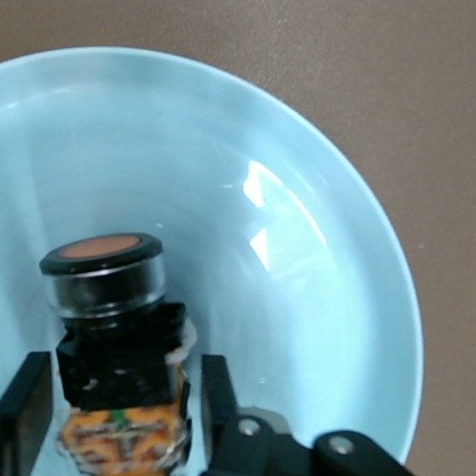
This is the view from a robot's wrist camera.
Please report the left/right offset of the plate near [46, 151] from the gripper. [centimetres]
left by 2.5 centimetres
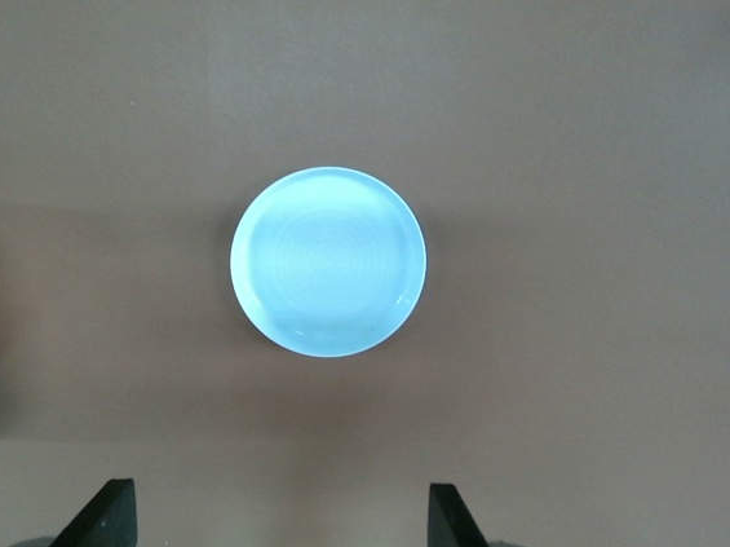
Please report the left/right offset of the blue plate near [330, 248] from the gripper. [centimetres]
right by 2.4 centimetres
